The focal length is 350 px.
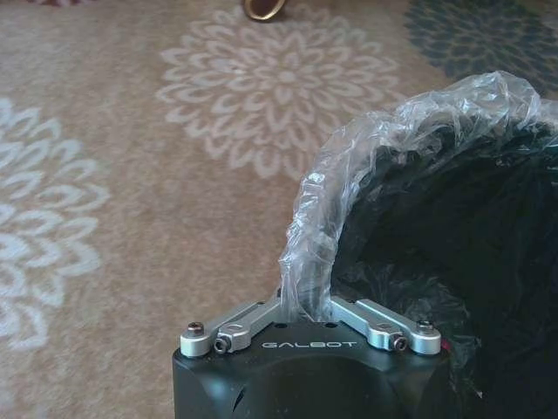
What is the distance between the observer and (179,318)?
427 mm

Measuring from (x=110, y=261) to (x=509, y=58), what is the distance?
0.866m

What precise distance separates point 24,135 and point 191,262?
0.330 m

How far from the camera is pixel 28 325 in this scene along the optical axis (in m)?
0.404

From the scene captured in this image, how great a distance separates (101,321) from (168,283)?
8.9 centimetres

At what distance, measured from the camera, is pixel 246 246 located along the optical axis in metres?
0.479

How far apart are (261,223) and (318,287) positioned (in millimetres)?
341

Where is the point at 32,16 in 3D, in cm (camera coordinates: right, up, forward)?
(-45.7, 36.5, 62.8)

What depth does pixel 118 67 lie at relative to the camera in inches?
23.53

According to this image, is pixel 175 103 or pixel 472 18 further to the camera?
pixel 472 18

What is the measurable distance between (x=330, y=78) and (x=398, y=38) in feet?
0.680

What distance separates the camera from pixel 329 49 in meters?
0.681

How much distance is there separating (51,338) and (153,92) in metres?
0.399

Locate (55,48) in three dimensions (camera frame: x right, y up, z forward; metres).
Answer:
(-0.397, 0.293, 0.600)

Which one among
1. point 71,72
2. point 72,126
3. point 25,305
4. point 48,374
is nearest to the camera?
point 48,374

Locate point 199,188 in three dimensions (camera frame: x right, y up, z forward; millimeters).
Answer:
(-121, 38, 510)

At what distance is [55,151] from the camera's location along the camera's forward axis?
1.674 feet

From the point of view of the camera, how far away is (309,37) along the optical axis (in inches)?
27.12

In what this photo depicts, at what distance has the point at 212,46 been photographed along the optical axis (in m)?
0.647

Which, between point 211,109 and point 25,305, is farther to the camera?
point 211,109

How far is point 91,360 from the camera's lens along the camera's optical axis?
15.56 inches

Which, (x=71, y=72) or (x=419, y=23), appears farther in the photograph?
(x=419, y=23)

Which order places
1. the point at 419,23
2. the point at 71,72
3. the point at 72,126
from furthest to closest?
the point at 419,23
the point at 71,72
the point at 72,126
